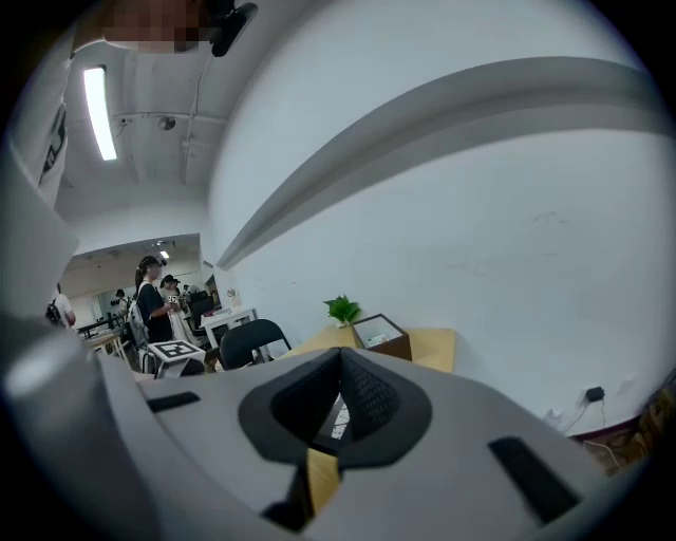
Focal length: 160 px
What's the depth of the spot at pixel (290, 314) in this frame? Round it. approx. 1.21 metres
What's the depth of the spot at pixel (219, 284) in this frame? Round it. approx. 2.56 metres
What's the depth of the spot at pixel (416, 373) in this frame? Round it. approx. 0.07 metres
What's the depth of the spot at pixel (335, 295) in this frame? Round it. approx. 0.85 metres
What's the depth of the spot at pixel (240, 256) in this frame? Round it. approx. 1.82 metres
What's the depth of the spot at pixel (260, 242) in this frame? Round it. approx. 1.35 metres
